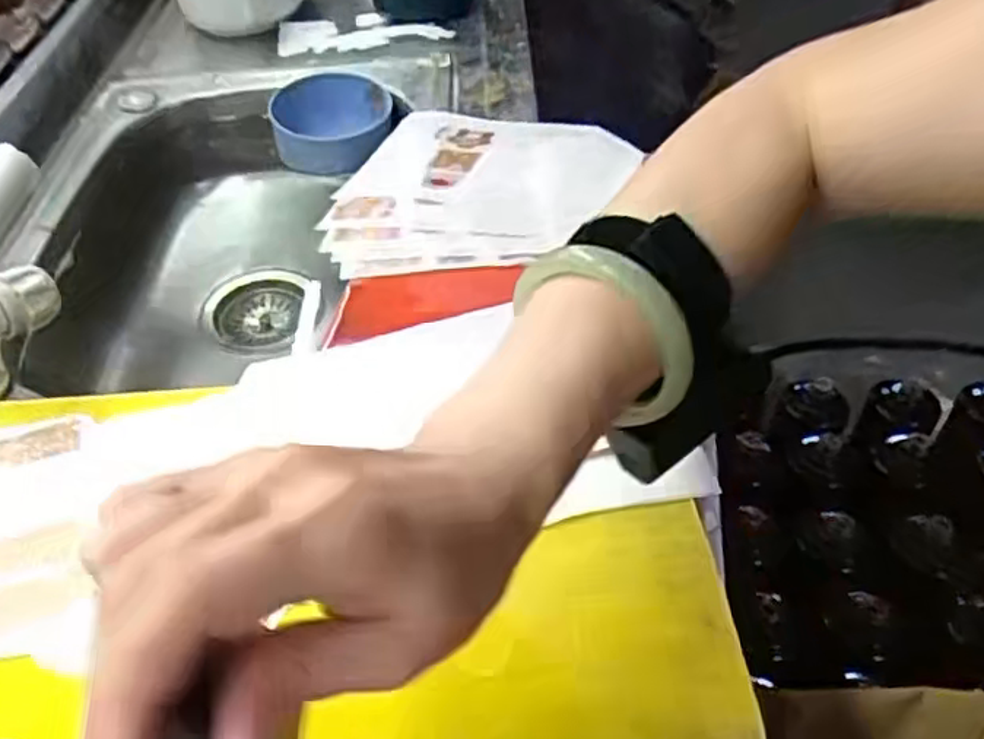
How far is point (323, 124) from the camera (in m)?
0.745
